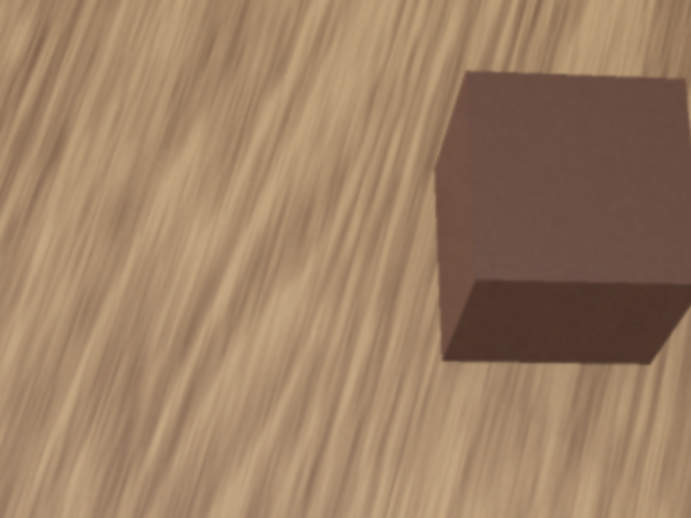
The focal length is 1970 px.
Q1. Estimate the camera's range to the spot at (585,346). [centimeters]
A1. That's 22.0 cm.

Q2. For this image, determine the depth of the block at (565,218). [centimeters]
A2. Approximately 20.5 cm.

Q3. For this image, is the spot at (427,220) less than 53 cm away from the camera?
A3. yes

